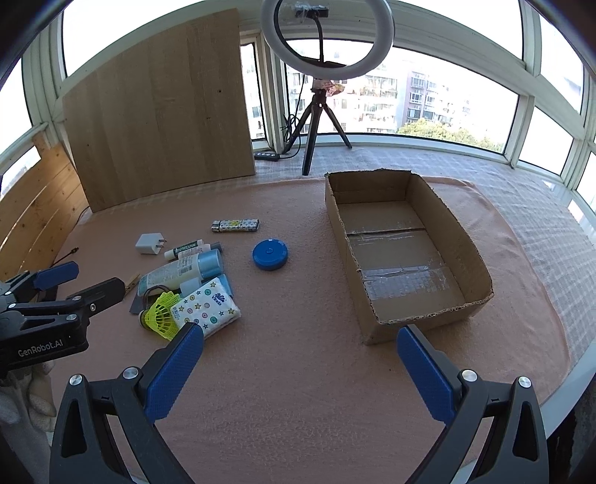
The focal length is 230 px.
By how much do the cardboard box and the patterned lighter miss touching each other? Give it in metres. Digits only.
0.112
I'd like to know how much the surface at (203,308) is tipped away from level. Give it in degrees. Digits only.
14
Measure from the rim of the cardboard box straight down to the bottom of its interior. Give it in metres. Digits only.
0.060
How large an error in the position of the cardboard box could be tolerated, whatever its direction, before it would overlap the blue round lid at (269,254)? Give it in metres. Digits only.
0.066
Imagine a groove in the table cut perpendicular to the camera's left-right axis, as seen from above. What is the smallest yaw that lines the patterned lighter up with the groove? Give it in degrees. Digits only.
82
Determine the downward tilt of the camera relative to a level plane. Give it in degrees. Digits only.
46
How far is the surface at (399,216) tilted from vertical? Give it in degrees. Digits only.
88
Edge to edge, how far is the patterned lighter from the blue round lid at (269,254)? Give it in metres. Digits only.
0.039
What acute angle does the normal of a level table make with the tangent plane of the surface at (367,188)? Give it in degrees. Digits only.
10
